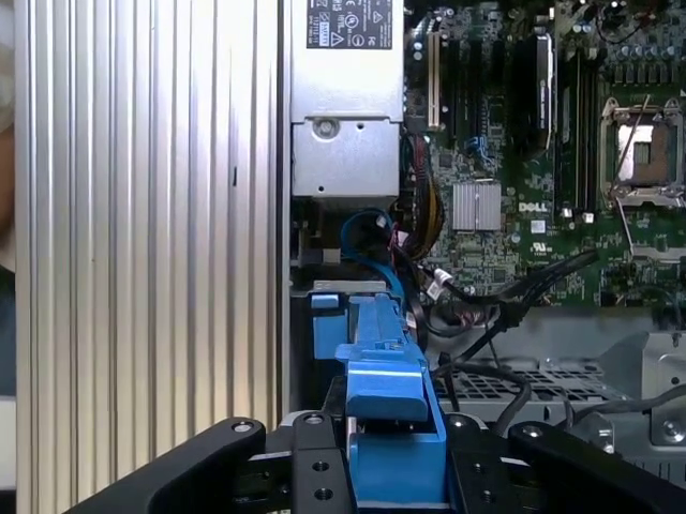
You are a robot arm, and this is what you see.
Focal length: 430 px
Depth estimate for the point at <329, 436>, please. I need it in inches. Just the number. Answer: 4.1
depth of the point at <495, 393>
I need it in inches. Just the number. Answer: 13.2
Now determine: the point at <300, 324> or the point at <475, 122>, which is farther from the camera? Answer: point at <475, 122>
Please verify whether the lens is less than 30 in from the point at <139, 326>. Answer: Yes.
